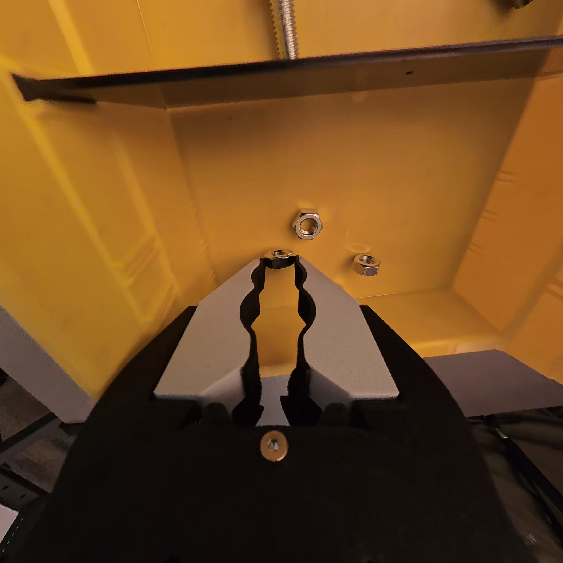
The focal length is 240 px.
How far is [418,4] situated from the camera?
10.1 cm

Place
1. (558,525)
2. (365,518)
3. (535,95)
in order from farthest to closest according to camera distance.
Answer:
(558,525)
(535,95)
(365,518)

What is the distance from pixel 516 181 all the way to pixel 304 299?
143 mm

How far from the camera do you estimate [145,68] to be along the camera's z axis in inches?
3.82

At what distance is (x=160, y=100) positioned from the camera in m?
0.080

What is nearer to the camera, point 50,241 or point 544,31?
point 50,241

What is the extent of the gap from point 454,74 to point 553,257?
0.107 meters

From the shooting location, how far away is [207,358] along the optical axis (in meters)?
0.074

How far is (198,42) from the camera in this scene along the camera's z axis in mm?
102

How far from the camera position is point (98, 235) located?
2.63 inches

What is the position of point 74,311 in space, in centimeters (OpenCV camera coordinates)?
(-5.2, 0.8, 5.9)

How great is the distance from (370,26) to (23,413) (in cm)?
222.3

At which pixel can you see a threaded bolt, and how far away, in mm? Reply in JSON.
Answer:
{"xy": [288, 27], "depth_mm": 94}

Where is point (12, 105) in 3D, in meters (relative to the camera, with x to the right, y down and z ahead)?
(-0.054, -0.036, 0.048)

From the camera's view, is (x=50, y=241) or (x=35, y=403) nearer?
(x=50, y=241)

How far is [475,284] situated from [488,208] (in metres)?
0.052

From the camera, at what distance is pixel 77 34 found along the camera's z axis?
0.211 ft

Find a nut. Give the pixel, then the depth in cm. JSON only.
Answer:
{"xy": [279, 259], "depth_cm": 13.9}

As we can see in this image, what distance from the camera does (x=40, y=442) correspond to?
154.9cm
